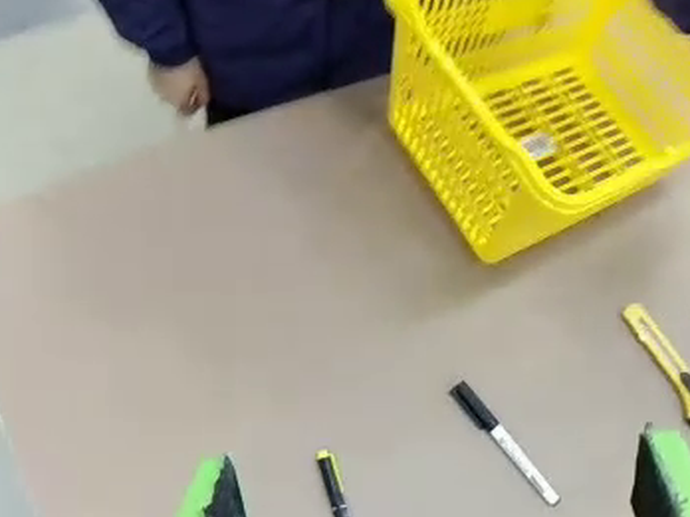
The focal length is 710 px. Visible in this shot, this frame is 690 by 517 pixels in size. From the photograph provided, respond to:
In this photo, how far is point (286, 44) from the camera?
0.735 metres

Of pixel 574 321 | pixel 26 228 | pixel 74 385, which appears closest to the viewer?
pixel 74 385

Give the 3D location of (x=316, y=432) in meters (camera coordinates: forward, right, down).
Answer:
(0.578, -0.025, 0.144)

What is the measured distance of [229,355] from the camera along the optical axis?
593 mm

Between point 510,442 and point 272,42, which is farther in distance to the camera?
point 272,42

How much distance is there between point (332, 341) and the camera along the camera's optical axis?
615mm

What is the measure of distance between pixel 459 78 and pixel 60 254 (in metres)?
0.371

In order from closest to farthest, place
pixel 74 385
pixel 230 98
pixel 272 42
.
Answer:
pixel 74 385, pixel 272 42, pixel 230 98

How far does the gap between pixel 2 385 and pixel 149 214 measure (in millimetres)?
201

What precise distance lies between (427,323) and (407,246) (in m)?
0.078

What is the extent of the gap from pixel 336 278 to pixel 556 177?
0.272 metres

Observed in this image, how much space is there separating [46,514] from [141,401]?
0.123 meters

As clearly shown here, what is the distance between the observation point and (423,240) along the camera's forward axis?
0.675 metres

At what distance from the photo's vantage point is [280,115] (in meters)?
0.707

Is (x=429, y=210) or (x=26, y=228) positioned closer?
(x=26, y=228)

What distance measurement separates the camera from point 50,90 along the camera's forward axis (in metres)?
1.710

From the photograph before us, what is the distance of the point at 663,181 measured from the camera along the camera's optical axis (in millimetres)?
768

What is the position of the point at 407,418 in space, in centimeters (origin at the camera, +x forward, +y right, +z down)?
(59.7, 5.2, 13.7)

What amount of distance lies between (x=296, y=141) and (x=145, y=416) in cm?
30.3

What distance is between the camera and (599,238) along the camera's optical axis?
0.715 meters

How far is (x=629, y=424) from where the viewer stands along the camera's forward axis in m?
0.630

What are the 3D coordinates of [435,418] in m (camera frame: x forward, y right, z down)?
(0.601, 0.076, 0.138)

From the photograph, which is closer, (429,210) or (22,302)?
(22,302)
